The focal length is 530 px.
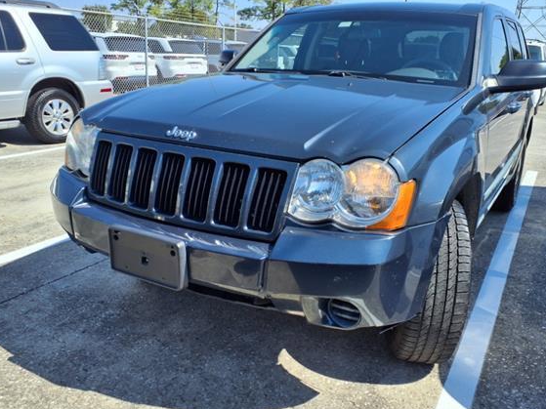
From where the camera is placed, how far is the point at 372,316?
6.54ft

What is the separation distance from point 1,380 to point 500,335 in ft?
8.21

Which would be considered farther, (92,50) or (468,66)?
(92,50)

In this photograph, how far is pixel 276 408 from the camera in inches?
90.0

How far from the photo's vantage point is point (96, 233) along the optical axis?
2377 mm

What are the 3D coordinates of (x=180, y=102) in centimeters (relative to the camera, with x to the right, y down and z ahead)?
(-45, -49, 254)

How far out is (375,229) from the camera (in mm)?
1938

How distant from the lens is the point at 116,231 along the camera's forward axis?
2.25 meters

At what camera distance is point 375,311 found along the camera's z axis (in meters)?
1.98

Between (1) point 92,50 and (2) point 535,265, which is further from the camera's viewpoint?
(1) point 92,50

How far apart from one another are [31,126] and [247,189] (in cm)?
635

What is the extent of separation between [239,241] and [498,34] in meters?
2.63

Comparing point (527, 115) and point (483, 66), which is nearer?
point (483, 66)

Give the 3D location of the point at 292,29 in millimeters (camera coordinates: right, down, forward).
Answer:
(142, -1270, 3788)

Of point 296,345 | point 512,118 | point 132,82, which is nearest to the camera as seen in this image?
point 296,345

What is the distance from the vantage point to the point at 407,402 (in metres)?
2.32

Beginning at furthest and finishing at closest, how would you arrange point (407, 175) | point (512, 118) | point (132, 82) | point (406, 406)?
point (132, 82) → point (512, 118) → point (406, 406) → point (407, 175)

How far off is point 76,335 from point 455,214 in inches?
79.4

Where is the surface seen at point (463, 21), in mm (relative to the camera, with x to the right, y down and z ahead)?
(1178, -1129, 3196)

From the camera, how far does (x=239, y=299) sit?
85.6 inches

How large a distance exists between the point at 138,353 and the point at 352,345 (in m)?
1.09

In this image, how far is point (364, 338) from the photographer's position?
2.82m

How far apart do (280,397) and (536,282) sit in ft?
6.84
